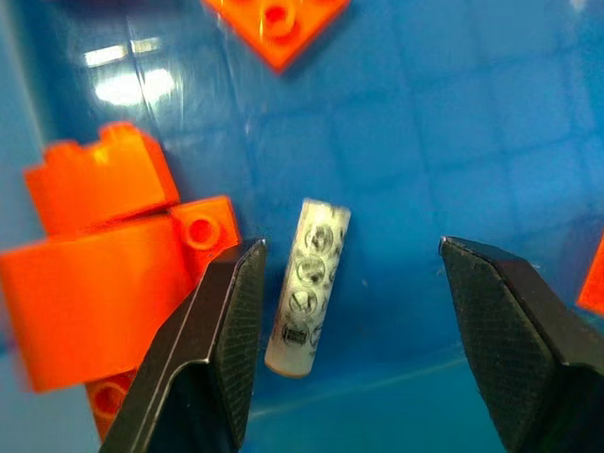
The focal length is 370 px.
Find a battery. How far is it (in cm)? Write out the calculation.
Pixel: (307, 287)
Opposite edges: (285, 376), (328, 203)
Span in the image = √((328 - 285)² + (376 - 203)²) = 178 px
Real span ≈ 5.2 cm
Depth = focal length × real span / span in the image = 370 × 5.2 / 178 = 10.8 cm
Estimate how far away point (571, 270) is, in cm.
12.8
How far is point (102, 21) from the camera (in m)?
0.11
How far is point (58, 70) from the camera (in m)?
0.11
